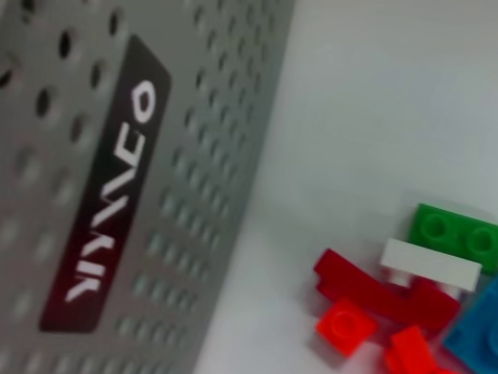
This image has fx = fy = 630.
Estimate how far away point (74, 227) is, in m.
0.116
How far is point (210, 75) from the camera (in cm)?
15.9
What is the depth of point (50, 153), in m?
0.103
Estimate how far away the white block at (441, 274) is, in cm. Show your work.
Real size ≈ 3.1 cm
Edges: (382, 257), (475, 284)
Size in the image = sqrt((475 - 382)^2 + (284 - 257)^2) = 97 px
Depth = focal length * real size / size in the image = 630 * 3.1 / 97 = 20.1 cm
